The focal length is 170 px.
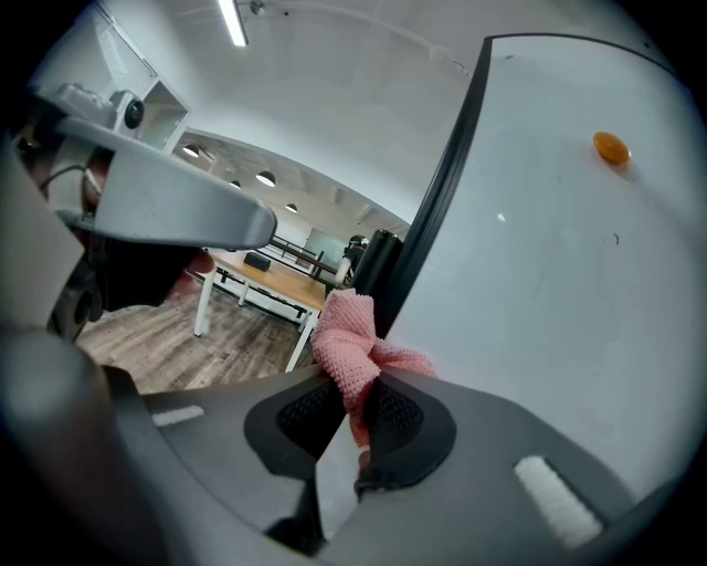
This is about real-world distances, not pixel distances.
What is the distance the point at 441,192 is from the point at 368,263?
0.09 metres

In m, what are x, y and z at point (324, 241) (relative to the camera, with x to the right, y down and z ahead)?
(-1.479, -1.748, 7.250)

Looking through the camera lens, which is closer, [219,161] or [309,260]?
[309,260]

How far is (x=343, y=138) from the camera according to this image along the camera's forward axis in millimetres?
1983

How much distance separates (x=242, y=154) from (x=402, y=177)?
5568 mm

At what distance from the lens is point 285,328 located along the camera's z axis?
1.98 m

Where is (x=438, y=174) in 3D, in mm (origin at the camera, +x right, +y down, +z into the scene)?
(74, -98, 130)

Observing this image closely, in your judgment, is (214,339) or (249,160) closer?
(214,339)

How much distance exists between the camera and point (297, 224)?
22.267 ft

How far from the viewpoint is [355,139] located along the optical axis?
79.18 inches

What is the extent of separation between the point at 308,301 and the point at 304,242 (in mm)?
6382

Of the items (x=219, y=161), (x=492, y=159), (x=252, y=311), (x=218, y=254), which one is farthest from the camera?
(x=219, y=161)

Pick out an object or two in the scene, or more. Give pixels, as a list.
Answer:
- cloth (351,353)

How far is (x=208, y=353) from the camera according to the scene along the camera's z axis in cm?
100.9

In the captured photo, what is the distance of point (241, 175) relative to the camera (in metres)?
5.16

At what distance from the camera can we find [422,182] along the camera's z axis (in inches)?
89.64

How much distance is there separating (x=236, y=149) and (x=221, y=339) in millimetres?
6039

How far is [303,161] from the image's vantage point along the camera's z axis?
193.3cm
